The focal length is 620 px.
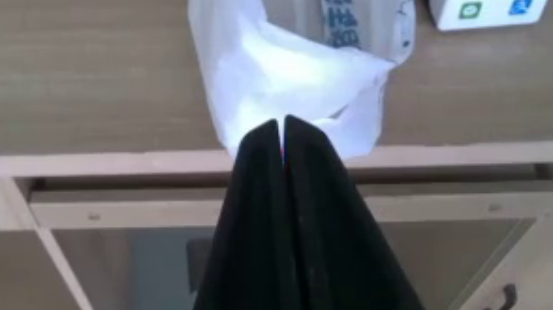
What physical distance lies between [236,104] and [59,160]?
161 mm

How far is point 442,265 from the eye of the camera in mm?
941

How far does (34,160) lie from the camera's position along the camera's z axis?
47.5 cm

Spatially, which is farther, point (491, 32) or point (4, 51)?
point (491, 32)

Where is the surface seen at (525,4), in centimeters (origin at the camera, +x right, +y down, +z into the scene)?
(21.9, -13.4, 58.4)

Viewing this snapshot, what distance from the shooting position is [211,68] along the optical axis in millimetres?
431

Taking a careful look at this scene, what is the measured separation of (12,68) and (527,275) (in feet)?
2.122

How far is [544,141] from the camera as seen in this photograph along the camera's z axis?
1.736 feet

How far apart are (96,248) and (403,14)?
0.568 meters

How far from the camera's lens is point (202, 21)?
1.521ft

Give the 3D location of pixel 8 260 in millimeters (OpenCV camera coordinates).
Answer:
(-491, 192, 1089)

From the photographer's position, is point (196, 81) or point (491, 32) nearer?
point (196, 81)

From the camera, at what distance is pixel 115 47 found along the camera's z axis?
549mm

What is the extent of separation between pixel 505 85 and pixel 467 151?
81 millimetres

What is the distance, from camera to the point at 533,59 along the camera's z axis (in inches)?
22.93

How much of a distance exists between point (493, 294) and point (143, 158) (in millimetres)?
565

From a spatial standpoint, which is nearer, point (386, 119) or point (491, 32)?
point (386, 119)

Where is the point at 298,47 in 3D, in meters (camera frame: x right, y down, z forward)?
(0.011, -0.065, 0.384)

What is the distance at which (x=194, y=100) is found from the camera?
519 millimetres

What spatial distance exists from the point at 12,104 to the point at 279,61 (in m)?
0.249

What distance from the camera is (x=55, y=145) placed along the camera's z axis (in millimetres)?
480
